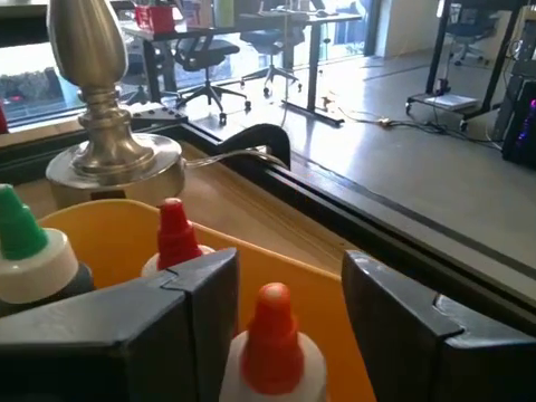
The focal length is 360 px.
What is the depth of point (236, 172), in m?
0.40
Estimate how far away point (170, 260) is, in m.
0.12
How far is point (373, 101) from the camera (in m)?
3.15
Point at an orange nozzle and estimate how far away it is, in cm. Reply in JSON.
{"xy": [273, 357], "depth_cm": 8.7}
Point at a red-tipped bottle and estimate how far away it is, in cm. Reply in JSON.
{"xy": [179, 247], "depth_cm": 11.8}
